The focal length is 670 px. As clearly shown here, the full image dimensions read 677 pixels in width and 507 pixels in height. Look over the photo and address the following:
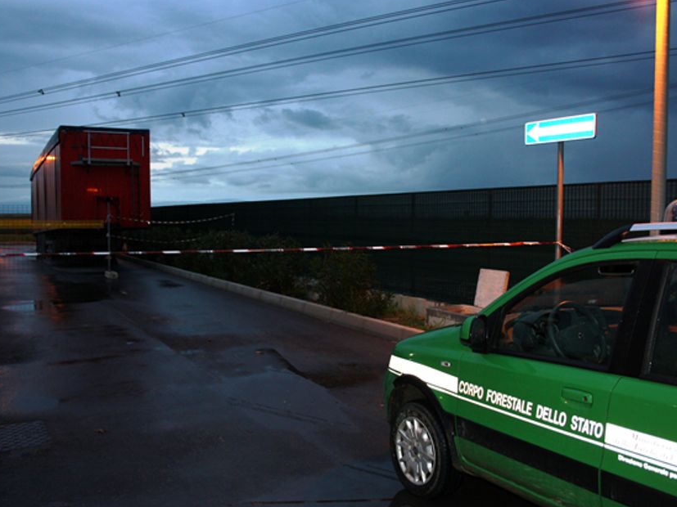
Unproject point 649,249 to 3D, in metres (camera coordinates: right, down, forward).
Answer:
(1.54, -0.02, 3.31)

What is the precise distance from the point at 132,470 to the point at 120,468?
0.10m

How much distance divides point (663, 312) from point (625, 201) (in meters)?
9.00

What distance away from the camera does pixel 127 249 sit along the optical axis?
95.5 ft

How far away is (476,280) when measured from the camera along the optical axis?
45.5 feet

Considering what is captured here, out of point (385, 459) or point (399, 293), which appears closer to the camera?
point (385, 459)

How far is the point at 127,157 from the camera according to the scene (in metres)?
23.8

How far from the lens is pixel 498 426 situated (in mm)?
3844

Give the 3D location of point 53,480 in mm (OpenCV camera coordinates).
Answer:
(-2086, 1664, 4865)

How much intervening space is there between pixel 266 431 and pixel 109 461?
1.37 metres

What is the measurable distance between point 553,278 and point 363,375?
460 cm

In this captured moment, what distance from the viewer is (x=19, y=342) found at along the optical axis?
402 inches

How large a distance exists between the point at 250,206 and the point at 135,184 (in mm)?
5611

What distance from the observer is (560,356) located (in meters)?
3.62

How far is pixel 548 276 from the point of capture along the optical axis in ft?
12.6

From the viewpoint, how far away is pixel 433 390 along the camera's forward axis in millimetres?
4379

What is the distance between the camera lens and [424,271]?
15.3 meters

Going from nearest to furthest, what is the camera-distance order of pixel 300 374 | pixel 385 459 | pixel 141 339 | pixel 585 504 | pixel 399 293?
pixel 585 504, pixel 385 459, pixel 300 374, pixel 141 339, pixel 399 293

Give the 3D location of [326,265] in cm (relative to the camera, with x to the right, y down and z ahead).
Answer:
(-25, 24, 1330)

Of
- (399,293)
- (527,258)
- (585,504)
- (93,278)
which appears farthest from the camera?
(93,278)

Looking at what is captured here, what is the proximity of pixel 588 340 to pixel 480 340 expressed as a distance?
24.5 inches

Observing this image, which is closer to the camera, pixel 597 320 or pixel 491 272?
pixel 597 320

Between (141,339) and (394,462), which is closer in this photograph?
(394,462)
